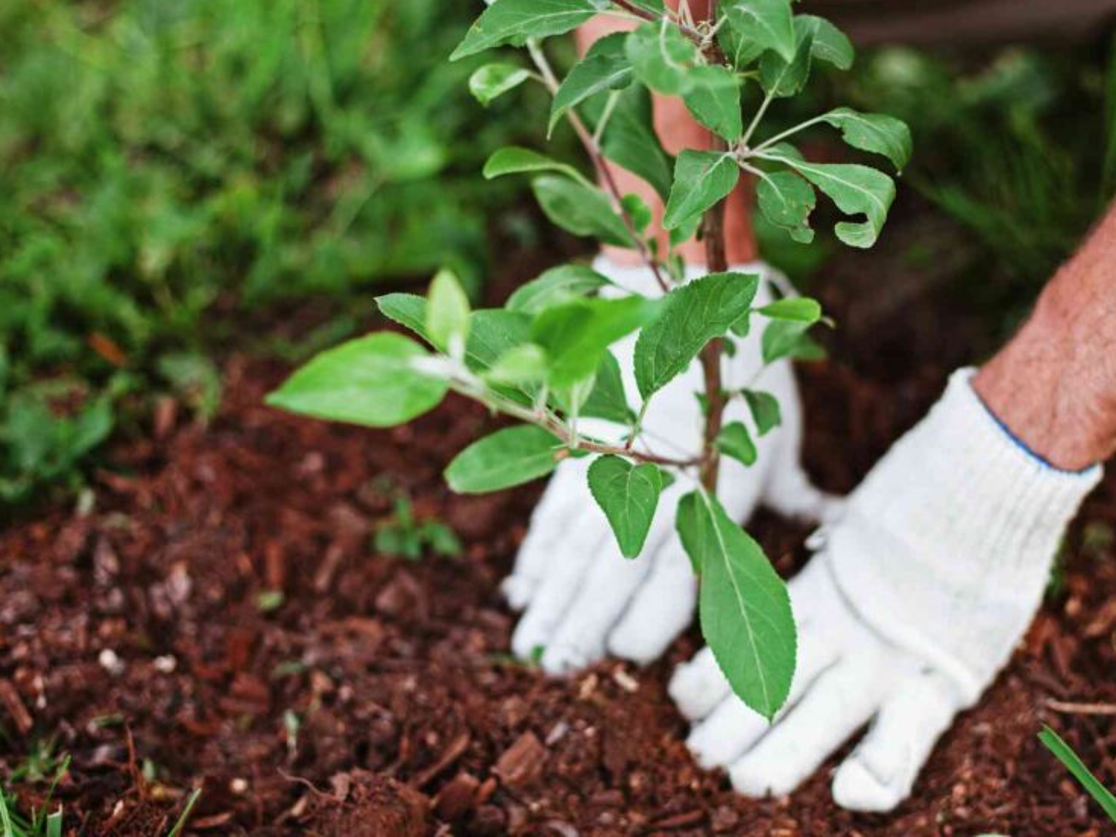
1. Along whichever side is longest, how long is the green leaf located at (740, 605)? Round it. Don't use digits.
Nine centimetres.
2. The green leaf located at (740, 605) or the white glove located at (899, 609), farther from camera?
The white glove.
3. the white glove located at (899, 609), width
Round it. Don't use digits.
Ten centimetres.
